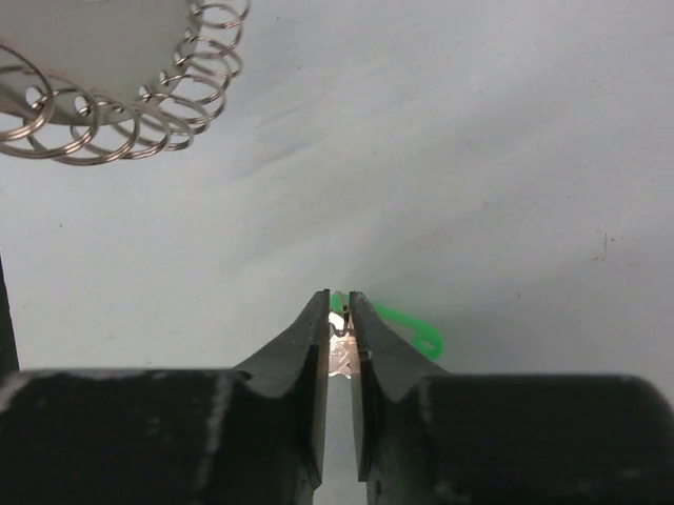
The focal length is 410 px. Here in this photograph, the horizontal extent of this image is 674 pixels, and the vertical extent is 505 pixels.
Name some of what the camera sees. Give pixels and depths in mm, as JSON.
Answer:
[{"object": "green key", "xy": [416, 335], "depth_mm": 168}]

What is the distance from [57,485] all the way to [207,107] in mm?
211

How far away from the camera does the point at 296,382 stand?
2.96 inches

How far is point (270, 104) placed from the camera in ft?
0.685

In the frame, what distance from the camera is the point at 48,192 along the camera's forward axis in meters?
0.210

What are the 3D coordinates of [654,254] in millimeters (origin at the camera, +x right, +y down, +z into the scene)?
(128, 0, 166)

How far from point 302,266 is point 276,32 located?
0.439 feet

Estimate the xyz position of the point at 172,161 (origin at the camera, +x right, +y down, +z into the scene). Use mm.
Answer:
(-85, -47, 206)

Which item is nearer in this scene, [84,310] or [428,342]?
[428,342]

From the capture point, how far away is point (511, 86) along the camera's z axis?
0.196 meters

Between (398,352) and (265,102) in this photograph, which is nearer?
(398,352)

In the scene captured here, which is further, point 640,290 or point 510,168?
point 510,168

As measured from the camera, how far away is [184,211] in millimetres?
197

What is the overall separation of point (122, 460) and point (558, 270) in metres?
0.174

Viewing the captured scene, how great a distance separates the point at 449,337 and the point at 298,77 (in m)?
0.148

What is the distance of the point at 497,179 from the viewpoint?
0.601 feet

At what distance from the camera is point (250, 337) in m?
0.176

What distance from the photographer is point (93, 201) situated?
8.06 inches
